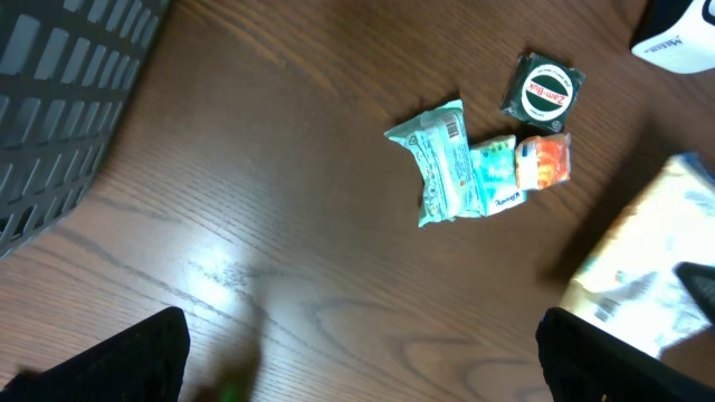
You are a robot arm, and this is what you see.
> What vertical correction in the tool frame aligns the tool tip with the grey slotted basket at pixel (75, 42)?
Up by 6.4 cm.
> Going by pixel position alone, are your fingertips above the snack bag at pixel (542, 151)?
No.
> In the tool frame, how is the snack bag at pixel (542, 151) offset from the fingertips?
Right by 18.0 cm / down by 4.0 cm / forward by 27.2 cm.
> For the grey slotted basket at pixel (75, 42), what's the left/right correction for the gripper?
Left by 15.8 cm.
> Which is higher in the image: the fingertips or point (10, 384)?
The fingertips.
